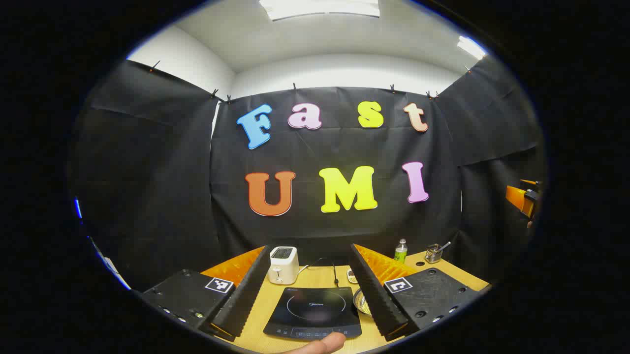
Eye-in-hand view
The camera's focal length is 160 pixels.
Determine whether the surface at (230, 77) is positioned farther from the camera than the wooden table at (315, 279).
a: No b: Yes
b
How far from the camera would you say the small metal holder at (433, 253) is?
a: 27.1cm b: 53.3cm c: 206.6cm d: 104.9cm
b
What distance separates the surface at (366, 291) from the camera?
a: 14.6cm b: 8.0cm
b
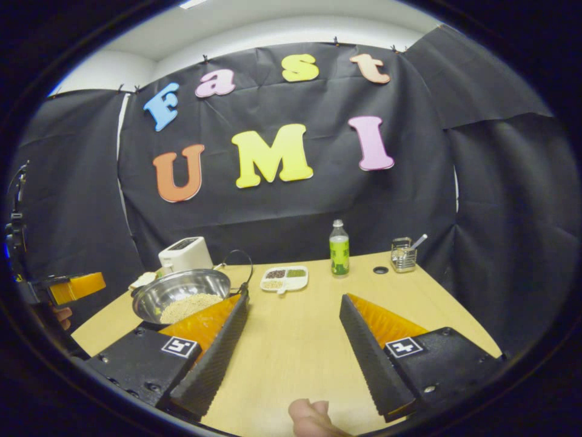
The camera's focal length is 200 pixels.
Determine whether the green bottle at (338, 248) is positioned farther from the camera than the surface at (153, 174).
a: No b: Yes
a
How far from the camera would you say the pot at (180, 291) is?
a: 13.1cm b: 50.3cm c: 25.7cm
b
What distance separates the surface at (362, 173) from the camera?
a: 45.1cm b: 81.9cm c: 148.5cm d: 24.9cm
b
